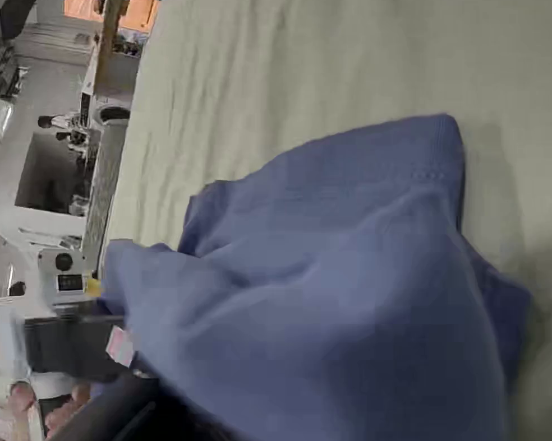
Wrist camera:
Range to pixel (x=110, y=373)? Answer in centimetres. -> 16.9 cm, roughly.
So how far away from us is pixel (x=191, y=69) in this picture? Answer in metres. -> I'd say 0.297 m.
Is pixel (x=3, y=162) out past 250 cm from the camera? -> Yes.
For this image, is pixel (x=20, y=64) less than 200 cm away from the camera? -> No.
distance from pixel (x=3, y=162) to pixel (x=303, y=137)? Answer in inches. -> 314.9 in
